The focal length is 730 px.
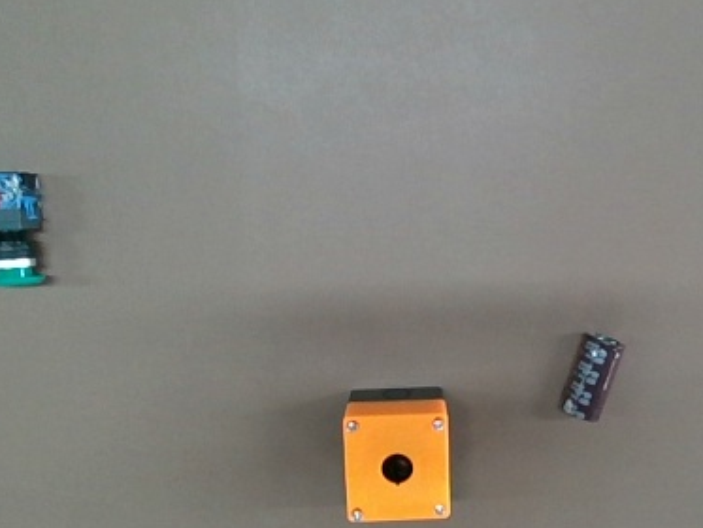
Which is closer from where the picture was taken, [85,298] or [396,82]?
[396,82]

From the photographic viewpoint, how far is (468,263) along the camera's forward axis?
21.22 inches

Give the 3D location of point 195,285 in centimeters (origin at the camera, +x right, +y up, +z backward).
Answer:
(-11.3, -1.6, -55.7)

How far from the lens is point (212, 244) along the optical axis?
551 millimetres

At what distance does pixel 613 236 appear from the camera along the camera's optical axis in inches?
20.78

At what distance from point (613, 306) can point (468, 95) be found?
19.2 cm

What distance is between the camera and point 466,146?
0.527 m

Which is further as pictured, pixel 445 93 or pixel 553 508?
pixel 553 508

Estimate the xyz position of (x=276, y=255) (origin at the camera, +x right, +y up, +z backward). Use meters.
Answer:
(-0.054, 0.006, -0.549)

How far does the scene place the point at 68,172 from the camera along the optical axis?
1.811 feet

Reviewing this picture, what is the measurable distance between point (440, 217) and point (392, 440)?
0.164 meters

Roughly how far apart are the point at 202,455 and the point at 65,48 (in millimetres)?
310

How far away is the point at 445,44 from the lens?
1.700 feet

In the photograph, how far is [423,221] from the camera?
0.537 m

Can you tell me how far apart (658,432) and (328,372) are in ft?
0.866

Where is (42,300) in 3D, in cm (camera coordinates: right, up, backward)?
(-22.5, -2.8, -56.7)

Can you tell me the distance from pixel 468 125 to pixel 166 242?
0.235 metres

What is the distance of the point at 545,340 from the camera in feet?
1.781

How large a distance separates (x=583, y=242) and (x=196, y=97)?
298mm

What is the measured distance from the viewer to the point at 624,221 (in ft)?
1.724
